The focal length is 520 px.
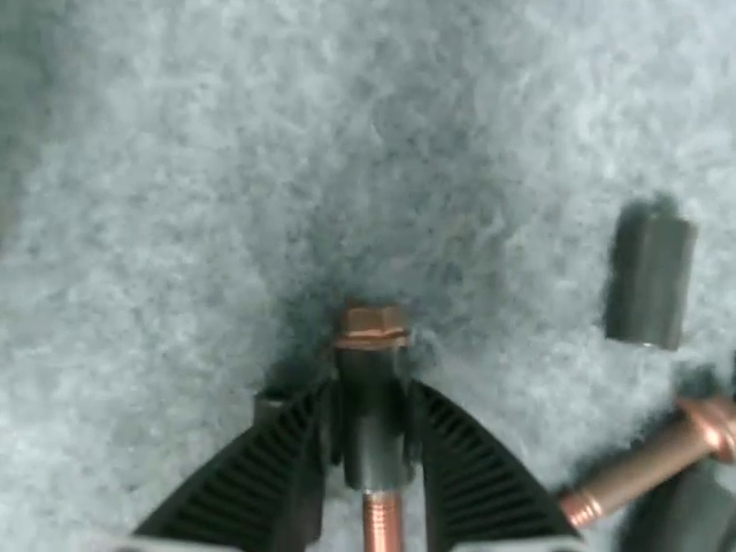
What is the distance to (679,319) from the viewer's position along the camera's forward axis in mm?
130

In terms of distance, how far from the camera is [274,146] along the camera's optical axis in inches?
4.70

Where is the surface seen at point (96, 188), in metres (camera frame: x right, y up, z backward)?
(-0.064, 0.020, -0.116)

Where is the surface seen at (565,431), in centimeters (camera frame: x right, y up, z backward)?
(4.6, -3.9, -13.1)

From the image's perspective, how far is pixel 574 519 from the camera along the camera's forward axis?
13.0cm

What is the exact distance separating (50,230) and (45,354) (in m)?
0.028

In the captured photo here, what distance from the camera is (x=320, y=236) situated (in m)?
0.122

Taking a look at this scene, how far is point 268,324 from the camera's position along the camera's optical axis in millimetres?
122

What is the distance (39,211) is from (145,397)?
0.048 m

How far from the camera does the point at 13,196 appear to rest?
114 millimetres

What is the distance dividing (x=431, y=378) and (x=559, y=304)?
0.037 metres

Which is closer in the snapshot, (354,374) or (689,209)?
(354,374)

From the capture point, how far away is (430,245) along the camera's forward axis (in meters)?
0.125

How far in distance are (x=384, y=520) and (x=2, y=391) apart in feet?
0.298

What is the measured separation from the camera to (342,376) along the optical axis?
4.46 inches
